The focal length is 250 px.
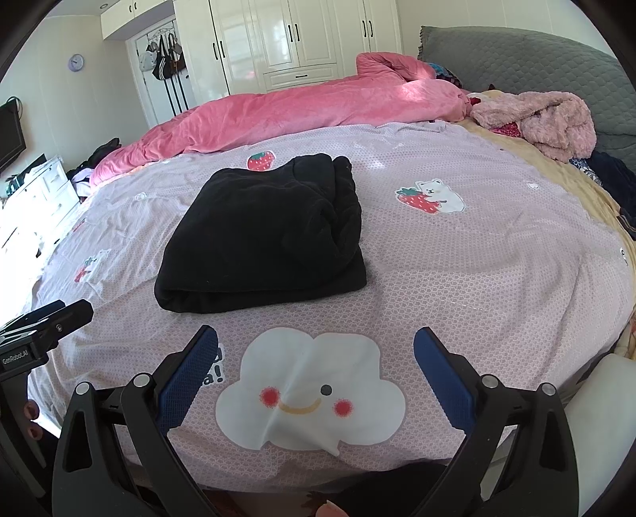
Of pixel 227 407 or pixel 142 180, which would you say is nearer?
pixel 227 407

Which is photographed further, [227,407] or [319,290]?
[319,290]

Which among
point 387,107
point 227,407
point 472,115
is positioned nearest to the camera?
point 227,407

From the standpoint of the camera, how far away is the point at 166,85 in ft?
7.051

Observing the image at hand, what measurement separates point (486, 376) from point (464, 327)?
10.9cm

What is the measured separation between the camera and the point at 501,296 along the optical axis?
164 millimetres

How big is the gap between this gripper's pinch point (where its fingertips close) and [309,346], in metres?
0.050

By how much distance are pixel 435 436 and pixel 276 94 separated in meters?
0.720

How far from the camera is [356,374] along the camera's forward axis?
0.155m

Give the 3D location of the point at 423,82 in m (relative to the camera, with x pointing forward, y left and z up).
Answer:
(0.575, -0.348, 0.584)

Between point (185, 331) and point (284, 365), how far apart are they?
0.104 m

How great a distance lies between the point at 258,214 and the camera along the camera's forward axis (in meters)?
0.217

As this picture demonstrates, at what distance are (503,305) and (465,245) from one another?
0.084m

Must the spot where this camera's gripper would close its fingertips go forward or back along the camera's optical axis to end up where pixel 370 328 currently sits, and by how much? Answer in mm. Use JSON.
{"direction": "forward", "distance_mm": 45}

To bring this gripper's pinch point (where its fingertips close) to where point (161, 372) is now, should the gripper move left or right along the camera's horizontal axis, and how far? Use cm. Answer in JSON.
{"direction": "left", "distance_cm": 5.6}

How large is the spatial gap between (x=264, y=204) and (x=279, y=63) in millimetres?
2675

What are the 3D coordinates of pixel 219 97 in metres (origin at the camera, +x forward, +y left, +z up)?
(2.074, 1.058, 1.798)

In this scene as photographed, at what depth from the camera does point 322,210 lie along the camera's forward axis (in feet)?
0.665

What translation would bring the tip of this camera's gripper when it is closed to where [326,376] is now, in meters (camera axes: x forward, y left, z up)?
(0.027, -0.006, -0.042)

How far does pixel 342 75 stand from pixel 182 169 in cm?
247.7

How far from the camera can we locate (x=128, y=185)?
0.537 m

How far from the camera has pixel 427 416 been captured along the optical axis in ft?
0.429

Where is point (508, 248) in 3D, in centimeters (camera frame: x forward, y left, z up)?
(20.7, -21.2, 1.5)

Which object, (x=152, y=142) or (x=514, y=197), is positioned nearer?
(x=514, y=197)

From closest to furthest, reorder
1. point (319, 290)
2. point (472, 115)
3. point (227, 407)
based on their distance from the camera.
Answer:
point (227, 407)
point (319, 290)
point (472, 115)

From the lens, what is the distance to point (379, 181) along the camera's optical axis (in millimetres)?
346

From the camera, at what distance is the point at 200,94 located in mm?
1989
